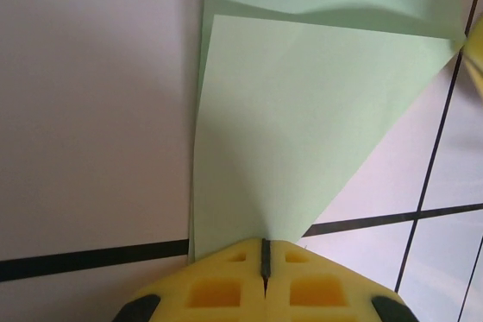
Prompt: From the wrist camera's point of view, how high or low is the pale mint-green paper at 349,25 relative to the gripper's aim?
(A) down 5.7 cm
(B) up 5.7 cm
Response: (B) up 5.7 cm

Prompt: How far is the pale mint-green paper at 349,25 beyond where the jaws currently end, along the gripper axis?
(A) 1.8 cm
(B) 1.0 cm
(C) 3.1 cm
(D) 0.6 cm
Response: (C) 3.1 cm

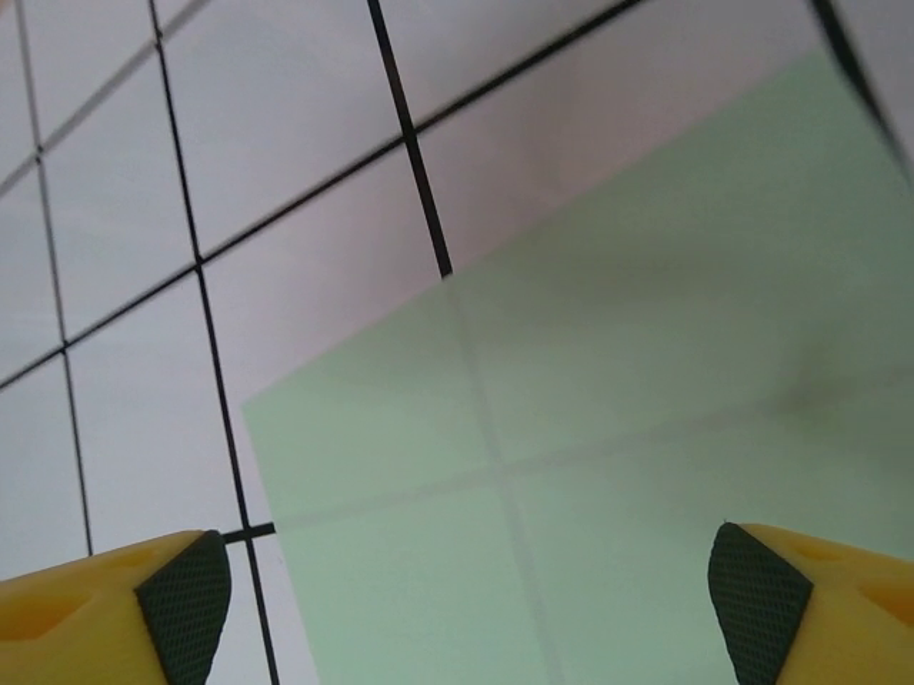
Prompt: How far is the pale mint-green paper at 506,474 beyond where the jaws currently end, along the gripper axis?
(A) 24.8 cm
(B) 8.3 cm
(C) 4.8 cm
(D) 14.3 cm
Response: (C) 4.8 cm

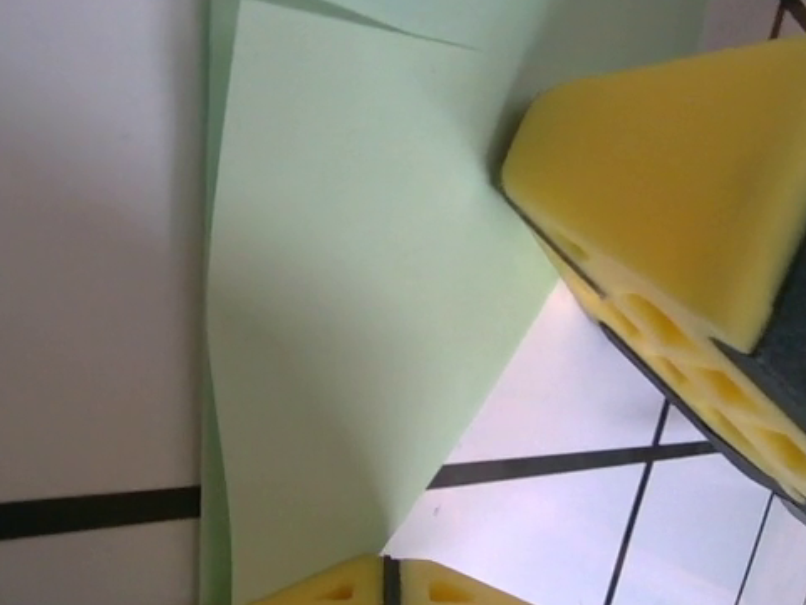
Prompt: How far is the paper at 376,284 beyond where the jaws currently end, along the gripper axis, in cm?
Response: 1.0 cm

